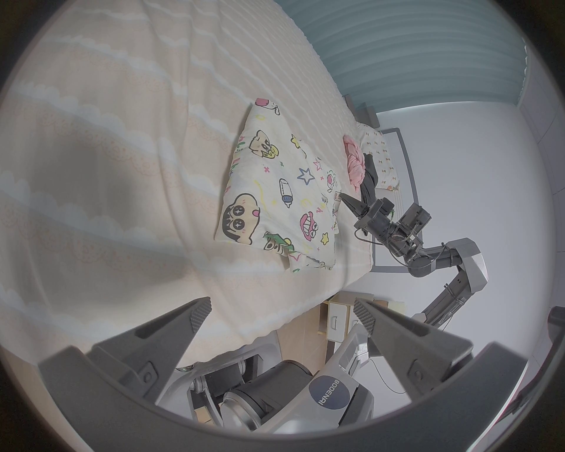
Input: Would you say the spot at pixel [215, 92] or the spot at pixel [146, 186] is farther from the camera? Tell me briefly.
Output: The spot at pixel [215, 92], I'd say.
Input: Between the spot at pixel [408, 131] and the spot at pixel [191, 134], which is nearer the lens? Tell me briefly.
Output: The spot at pixel [191, 134], by the look of it.
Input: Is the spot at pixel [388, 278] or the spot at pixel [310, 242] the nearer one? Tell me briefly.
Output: The closer one is the spot at pixel [310, 242].
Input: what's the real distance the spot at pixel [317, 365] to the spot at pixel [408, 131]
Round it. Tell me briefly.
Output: Estimated: 271 centimeters.
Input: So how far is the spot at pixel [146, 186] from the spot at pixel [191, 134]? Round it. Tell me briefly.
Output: 7 centimeters or so.
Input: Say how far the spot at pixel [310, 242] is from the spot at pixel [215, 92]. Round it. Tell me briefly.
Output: Around 25 centimeters.
